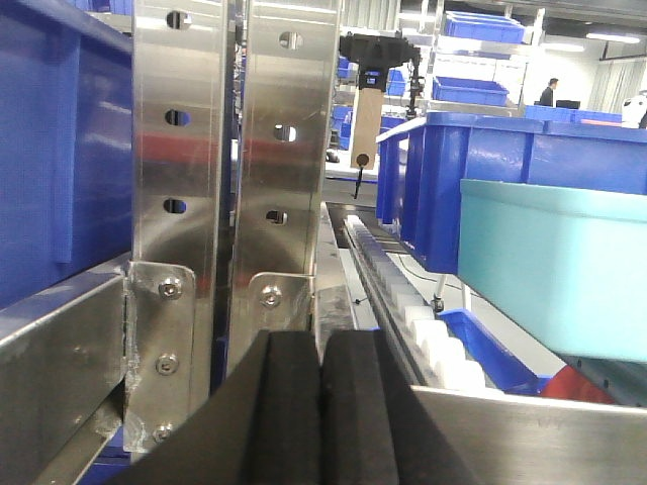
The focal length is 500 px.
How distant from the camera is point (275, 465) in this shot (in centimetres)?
7.4

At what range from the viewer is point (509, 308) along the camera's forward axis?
401 millimetres

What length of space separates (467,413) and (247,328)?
14.1 centimetres

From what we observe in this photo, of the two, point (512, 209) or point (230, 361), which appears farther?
point (512, 209)

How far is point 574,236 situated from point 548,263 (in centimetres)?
2.9

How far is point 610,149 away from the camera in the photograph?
52.5 centimetres

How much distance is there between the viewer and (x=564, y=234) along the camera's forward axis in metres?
0.32

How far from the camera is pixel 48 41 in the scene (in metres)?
0.27

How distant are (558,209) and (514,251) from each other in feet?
0.24

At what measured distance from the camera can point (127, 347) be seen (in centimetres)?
30.0

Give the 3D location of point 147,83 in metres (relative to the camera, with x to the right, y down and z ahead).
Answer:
(-0.089, -0.075, 0.271)

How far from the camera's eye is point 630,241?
0.30m

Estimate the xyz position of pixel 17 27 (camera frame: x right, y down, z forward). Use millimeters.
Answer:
(-148, -98, 253)

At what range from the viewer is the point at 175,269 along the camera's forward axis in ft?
0.94

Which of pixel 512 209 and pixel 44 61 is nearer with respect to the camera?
pixel 44 61

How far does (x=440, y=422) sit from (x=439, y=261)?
366 mm

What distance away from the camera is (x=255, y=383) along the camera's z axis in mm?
95

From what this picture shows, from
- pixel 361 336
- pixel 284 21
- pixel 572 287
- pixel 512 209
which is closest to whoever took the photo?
pixel 361 336

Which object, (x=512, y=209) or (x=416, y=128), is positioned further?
(x=416, y=128)

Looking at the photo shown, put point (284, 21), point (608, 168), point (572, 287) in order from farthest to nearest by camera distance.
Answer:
point (608, 168) → point (572, 287) → point (284, 21)

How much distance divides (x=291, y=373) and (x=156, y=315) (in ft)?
0.71

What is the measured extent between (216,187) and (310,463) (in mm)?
216

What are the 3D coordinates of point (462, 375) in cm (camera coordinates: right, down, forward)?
(9.3, 9.5, 30.9)
